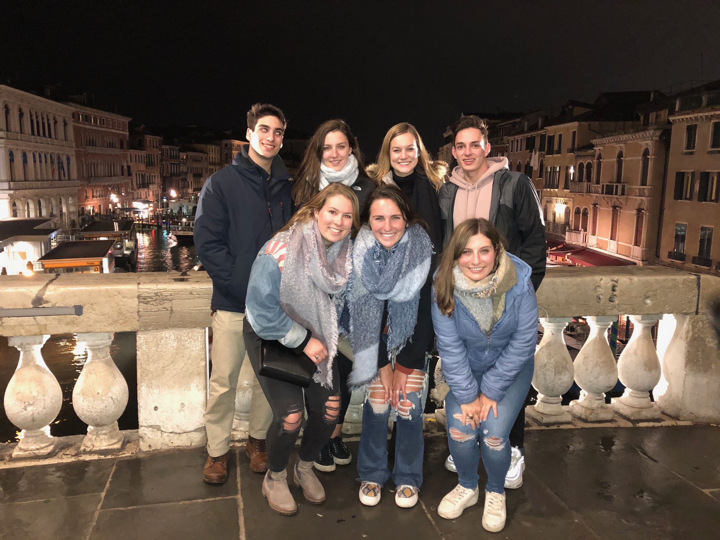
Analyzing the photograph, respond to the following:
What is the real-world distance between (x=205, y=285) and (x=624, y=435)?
8.90ft

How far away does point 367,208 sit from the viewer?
3.04m

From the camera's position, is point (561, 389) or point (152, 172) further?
point (152, 172)

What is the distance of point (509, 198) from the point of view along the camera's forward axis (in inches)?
125

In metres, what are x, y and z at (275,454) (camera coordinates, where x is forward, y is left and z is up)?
(2.86, 0.42, -0.91)

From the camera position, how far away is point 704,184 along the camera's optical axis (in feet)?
82.2

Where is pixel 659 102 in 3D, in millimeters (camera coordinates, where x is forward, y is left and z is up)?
(29250, -15221, 8508)

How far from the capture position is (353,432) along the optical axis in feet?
12.1

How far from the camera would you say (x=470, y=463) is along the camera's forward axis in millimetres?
2904

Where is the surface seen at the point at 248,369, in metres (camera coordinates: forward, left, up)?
(3.46, 0.67, -0.60)

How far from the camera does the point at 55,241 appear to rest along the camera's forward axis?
34062mm

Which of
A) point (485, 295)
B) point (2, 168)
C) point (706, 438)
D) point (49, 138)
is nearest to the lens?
point (485, 295)

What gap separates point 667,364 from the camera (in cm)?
399

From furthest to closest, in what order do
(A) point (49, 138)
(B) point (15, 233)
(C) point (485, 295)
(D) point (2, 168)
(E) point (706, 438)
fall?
(A) point (49, 138), (D) point (2, 168), (B) point (15, 233), (E) point (706, 438), (C) point (485, 295)

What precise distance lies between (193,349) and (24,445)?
3.40ft

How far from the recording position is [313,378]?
9.48 ft

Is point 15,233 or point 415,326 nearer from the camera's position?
point 415,326

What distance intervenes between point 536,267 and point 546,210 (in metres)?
40.9

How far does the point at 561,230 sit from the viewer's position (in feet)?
126

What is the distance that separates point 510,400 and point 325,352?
975 mm

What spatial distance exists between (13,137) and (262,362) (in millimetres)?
45630

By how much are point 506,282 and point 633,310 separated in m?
1.42
